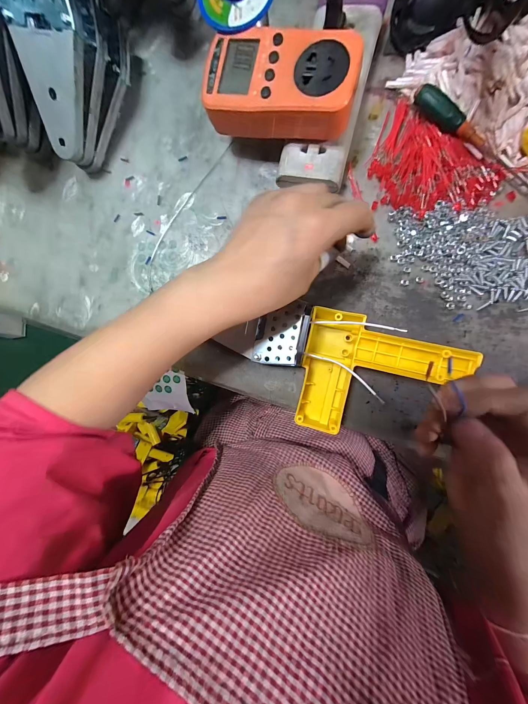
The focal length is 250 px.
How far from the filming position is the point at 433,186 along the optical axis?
0.745 ft

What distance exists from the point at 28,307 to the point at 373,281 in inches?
16.40

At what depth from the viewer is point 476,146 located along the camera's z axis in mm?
222

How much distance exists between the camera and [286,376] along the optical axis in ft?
0.873

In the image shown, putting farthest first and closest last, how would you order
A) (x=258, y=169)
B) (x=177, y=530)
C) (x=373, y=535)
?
(x=258, y=169) > (x=373, y=535) > (x=177, y=530)

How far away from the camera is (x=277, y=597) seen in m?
0.149

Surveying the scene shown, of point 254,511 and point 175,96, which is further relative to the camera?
point 175,96

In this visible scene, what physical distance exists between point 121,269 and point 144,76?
21.7 cm

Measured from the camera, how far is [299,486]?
10.02 inches

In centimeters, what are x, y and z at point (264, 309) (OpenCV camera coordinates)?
(0.1, -3.1, 18.2)

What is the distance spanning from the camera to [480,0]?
0.708ft

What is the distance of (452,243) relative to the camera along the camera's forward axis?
9.19 inches

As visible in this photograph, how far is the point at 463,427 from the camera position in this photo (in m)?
0.158

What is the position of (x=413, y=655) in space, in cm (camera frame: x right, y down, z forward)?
(9.5, 19.3, 15.7)

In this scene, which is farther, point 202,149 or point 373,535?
point 202,149

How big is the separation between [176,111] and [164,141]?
34 millimetres

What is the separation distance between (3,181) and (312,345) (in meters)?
0.439

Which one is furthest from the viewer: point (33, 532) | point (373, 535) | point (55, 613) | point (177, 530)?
point (373, 535)

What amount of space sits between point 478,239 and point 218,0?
11.90 inches

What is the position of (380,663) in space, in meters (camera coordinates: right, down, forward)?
(0.069, 0.183, 0.145)

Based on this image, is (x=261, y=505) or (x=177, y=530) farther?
(x=261, y=505)

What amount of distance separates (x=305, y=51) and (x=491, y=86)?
173 mm

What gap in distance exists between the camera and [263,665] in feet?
0.414
